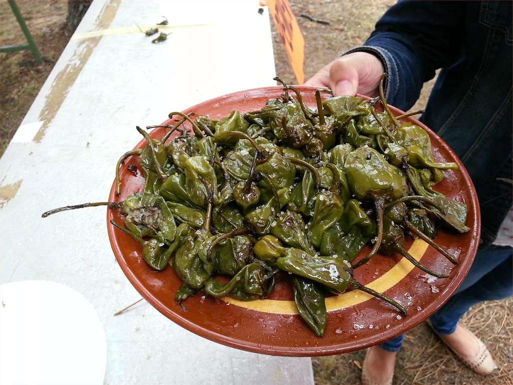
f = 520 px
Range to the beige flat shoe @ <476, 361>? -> 115 centimeters
